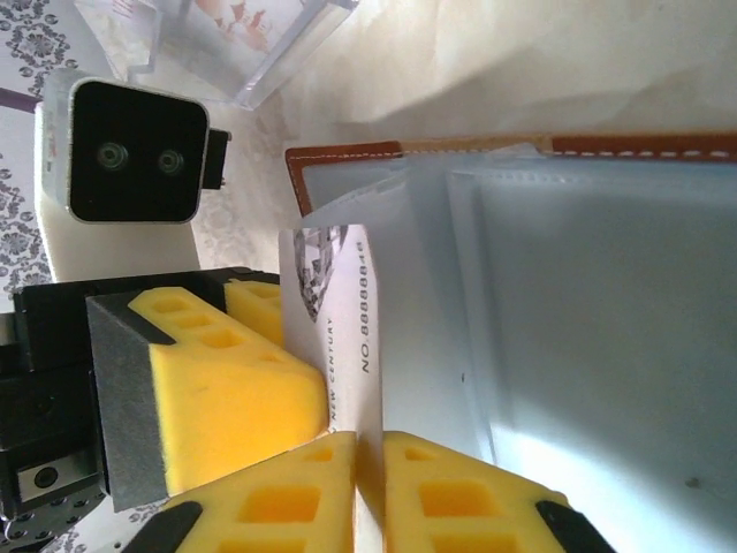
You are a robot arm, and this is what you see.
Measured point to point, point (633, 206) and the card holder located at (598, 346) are 3.0cm apart.
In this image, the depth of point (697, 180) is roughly 6.3cm.
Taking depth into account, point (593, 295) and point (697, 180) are 2.8cm apart.
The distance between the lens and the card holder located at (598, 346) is 8.9cm.
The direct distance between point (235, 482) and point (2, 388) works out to 9.3cm.
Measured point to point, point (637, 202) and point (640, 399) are 3.9cm apart.
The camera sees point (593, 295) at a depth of 8.5cm.
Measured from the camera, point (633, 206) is 7.2cm away.
